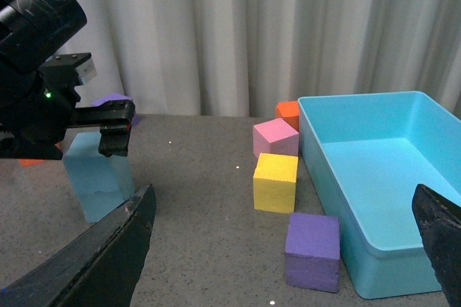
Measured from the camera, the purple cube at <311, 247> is 33.5 centimeters away.
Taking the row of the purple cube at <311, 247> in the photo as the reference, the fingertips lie above it.
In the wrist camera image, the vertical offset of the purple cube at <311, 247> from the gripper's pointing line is 21.5 centimeters down.
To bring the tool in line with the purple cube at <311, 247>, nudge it right.
